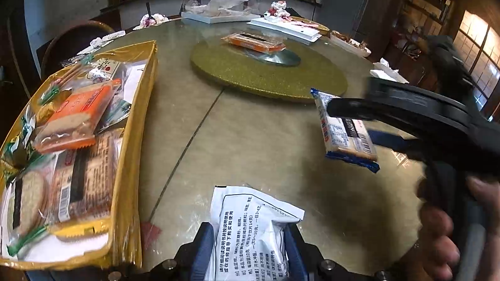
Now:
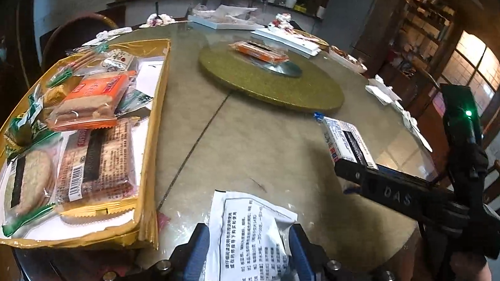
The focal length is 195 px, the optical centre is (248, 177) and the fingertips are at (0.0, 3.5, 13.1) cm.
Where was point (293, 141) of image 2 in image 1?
[291, 137]
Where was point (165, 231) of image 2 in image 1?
[156, 242]
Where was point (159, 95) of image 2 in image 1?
[137, 104]
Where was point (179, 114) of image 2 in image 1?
[170, 118]
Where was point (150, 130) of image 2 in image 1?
[124, 146]
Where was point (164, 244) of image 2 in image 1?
[156, 255]
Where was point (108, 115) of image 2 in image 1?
[87, 133]
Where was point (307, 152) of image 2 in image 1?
[307, 147]
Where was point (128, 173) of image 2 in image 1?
[110, 191]
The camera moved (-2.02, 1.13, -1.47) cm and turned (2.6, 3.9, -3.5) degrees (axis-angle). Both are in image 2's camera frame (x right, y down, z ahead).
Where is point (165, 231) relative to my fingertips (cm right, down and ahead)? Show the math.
In image 1: (156, 242)
Lens distortion: too large to triangulate
Depth ≈ 15.5 cm
Right of the camera ≈ -7.4 cm
Down from the camera ≈ 4.7 cm
From the fingertips = (right, down, depth) − fingertips = (-7.4, 4.7, 15.5) − (0.0, 3.5, 13.1) = (-7.4, 1.2, 2.4) cm
Between the fingers? no
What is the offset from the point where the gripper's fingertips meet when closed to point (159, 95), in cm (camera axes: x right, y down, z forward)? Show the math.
In image 1: (137, 104)
Lens distortion: too large to triangulate
Depth ≈ 14.9 cm
Right of the camera ≈ -8.0 cm
Down from the camera ≈ -7.4 cm
From the fingertips = (right, down, depth) − fingertips = (-8.0, -7.4, 14.9) − (0.0, 3.5, 13.1) = (-8.0, -10.9, 1.8) cm
Between the fingers? no
